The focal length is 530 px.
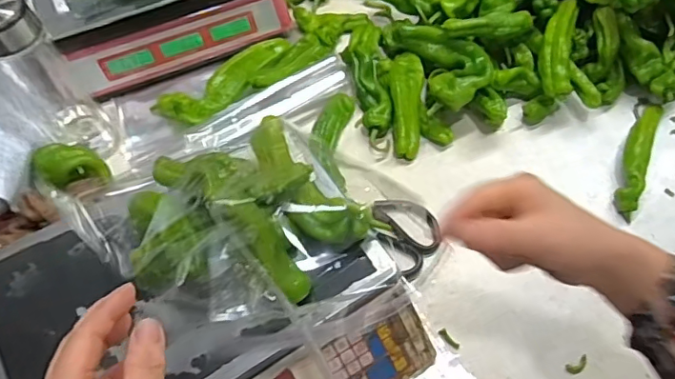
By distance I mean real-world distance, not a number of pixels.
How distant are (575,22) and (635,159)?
22.2 centimetres

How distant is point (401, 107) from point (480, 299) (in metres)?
0.27

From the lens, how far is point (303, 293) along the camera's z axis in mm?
490

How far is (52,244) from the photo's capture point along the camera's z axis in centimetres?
56.8

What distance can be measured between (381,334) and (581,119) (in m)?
0.43

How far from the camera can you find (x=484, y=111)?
0.68m

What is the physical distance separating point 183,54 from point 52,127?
190mm

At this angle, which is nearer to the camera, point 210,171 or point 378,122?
point 210,171

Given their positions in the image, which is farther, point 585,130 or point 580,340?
point 585,130

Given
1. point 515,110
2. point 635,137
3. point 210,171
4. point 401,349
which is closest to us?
point 210,171

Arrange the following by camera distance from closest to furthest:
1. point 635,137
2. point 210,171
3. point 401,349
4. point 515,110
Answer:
point 210,171 < point 401,349 < point 635,137 < point 515,110

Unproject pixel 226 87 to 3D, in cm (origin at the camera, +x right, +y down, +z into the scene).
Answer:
(-14.4, -14.1, 76.8)

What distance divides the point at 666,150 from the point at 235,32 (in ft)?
2.06

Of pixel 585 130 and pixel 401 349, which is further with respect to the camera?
pixel 585 130

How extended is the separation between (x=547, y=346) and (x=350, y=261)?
240 mm

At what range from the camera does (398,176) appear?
0.70m

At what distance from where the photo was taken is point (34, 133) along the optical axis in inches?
28.05

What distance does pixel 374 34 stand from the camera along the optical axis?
78.7 cm

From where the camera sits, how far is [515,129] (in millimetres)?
719

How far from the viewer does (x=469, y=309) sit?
1.940ft

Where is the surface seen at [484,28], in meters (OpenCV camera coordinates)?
(0.201, -0.217, 0.690)

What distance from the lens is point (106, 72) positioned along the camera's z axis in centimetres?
78.4

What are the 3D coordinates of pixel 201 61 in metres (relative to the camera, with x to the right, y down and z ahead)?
(-0.188, -0.186, 0.820)
